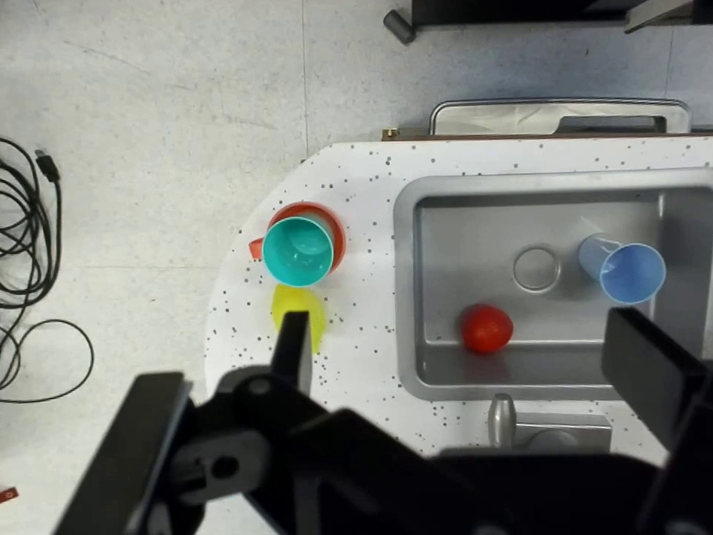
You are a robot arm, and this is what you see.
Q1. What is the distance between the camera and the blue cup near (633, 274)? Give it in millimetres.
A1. 404mm

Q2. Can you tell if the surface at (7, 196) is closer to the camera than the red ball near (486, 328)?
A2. No

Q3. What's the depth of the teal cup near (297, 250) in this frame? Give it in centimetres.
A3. 42.5cm

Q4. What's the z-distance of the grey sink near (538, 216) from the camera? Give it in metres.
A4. 0.468m

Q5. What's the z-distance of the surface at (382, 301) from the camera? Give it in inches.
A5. 17.3in

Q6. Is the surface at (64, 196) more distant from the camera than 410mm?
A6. Yes

